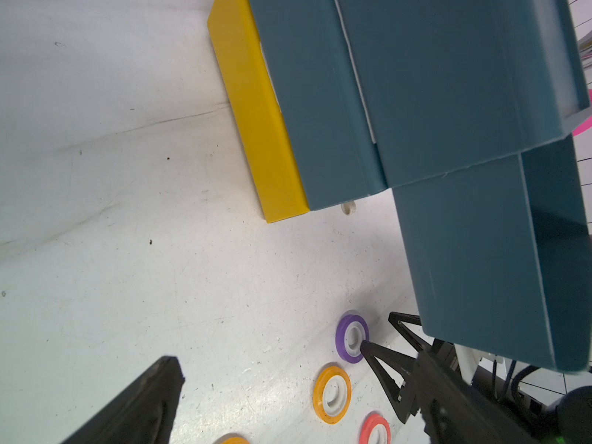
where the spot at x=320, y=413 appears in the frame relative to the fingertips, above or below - Below
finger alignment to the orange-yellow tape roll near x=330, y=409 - Right by 0.053 m and down by 0.232 m
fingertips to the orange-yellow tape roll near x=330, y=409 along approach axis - 0.107 m
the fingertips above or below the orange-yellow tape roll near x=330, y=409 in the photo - Above
